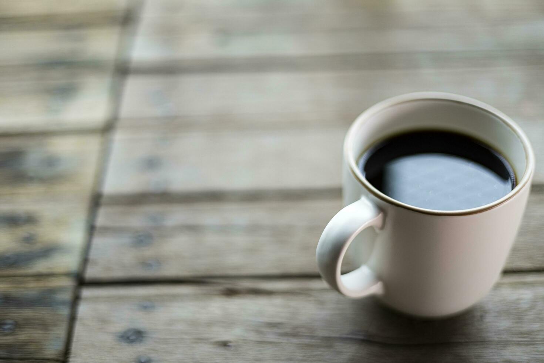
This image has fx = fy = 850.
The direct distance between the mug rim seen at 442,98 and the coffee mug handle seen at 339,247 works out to 4.1 in.
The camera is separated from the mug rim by 17.0 in.
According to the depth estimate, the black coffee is 17.1 in from the camera.
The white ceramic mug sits 15.1 in from the camera.
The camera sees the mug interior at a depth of 17.3 in.
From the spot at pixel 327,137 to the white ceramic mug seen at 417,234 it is 7.2 in.
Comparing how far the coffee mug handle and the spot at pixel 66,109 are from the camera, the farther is the spot at pixel 66,109.
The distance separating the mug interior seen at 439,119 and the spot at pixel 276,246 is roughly 4.5 in.
